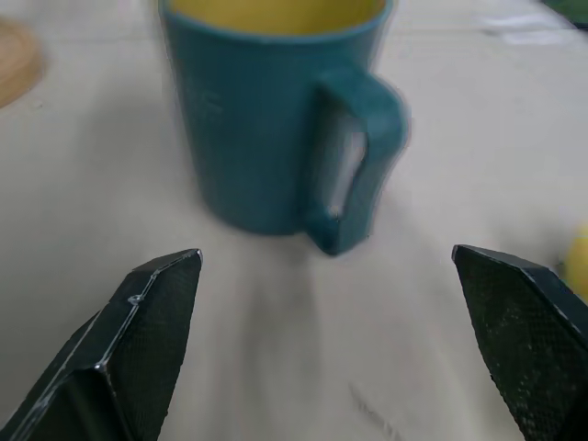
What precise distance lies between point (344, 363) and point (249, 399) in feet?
0.11

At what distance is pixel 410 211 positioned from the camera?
166 millimetres

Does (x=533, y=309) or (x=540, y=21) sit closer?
(x=533, y=309)

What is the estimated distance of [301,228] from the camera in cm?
16.1

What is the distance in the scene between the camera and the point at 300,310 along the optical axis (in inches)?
5.45

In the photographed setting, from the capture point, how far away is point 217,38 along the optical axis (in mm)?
101

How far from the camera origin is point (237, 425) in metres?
0.11

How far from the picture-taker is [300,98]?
0.11 metres

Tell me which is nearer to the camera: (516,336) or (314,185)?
(516,336)

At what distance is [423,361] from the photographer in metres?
0.13

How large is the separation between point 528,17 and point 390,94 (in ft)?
0.99

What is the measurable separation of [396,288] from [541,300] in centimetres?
7.9

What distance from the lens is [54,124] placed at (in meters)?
0.20

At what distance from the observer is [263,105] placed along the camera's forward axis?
113 mm

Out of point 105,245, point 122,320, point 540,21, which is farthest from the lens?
point 540,21

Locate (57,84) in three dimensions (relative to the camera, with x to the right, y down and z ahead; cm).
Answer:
(-14.2, -8.3, 21.9)

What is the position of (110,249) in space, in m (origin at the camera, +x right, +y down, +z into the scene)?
(-0.075, 0.012, 0.151)

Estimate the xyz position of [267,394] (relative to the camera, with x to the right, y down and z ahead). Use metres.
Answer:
(-0.007, 0.058, 0.120)

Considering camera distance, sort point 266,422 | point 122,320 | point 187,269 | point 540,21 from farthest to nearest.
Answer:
point 540,21
point 266,422
point 187,269
point 122,320

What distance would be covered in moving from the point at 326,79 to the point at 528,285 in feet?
0.25

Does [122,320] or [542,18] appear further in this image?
[542,18]

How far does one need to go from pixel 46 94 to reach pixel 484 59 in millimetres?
299

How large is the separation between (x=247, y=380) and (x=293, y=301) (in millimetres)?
33
